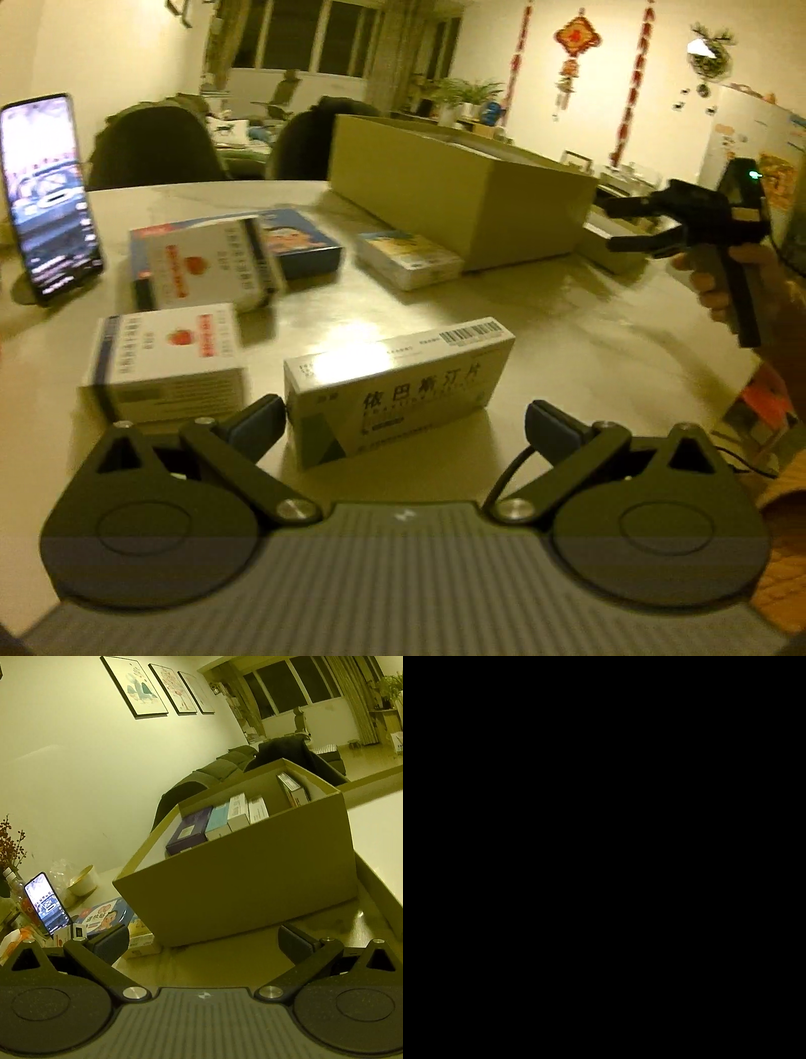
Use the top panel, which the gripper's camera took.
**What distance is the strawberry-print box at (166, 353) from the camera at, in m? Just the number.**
0.148

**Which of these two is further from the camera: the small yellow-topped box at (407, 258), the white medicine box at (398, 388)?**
small yellow-topped box

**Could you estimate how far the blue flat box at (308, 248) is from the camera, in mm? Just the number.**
287

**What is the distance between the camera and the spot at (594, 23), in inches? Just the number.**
76.4

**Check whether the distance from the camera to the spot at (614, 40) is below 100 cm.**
No

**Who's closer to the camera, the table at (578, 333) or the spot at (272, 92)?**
table at (578, 333)

